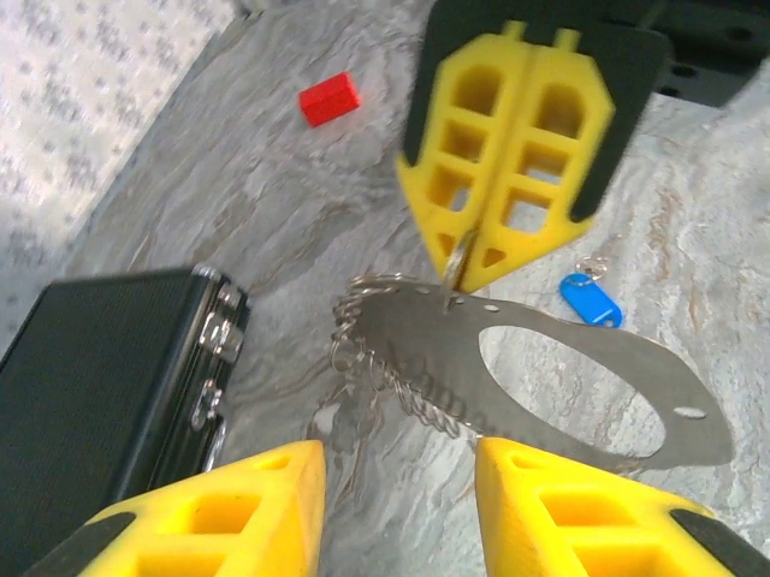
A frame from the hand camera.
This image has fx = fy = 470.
Q: Which way should the black case at <116, 367> slide to reach the nearer side edge of the photo, right or left?
A: Left
Q: Suppose the blue key at <584, 295> stays put and the gripper edges right from the camera's view. Does the gap between them shrink?
A: Yes
